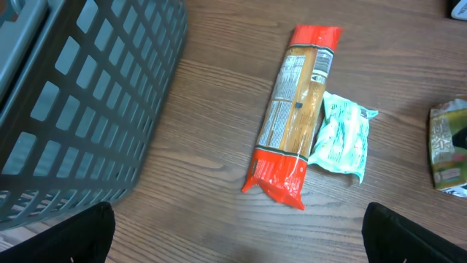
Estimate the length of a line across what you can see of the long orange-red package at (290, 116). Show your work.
Real span ≈ 28.4 cm
Opposite edges: (273, 198), (310, 25)
Apparent span = √((310 − 273)² + (198 − 25)²) = 177 px
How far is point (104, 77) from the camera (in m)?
0.21
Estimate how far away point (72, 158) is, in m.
0.20
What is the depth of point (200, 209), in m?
0.35
